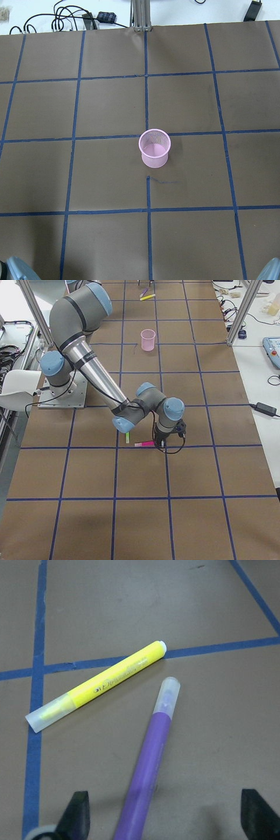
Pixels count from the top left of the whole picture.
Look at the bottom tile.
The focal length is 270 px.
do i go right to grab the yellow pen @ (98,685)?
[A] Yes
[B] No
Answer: B
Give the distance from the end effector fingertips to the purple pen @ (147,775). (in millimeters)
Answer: 22 mm
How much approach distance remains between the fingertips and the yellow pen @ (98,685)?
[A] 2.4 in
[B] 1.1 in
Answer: A
